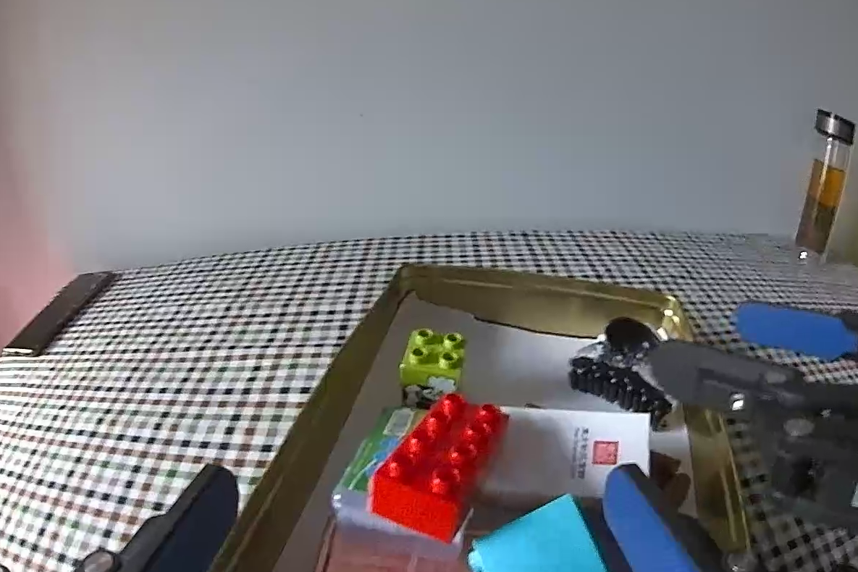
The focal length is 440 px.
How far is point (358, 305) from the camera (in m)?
0.36
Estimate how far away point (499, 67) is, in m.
0.38
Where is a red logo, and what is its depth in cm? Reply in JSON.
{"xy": [603, 449], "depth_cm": 17.2}
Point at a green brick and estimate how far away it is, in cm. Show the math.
Pixel: (434, 358)
Opposite edges: (400, 364), (461, 373)
Size in pixels = √((461 - 400)² + (373 - 364)²) = 62 px
True size ≈ 3.1 cm
Distance = focal length × true size / size in pixels = 440 × 3.1 / 62 = 22.0 cm
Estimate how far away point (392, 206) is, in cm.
47.0
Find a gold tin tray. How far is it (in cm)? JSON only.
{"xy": [514, 299], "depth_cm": 30.1}
